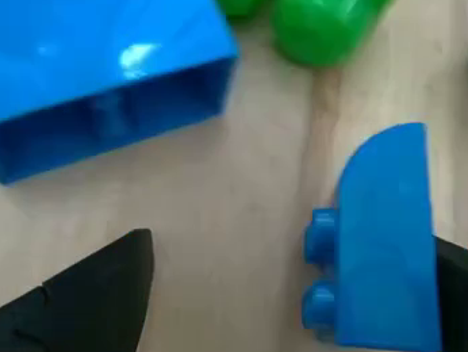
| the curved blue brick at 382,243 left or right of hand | Right. |
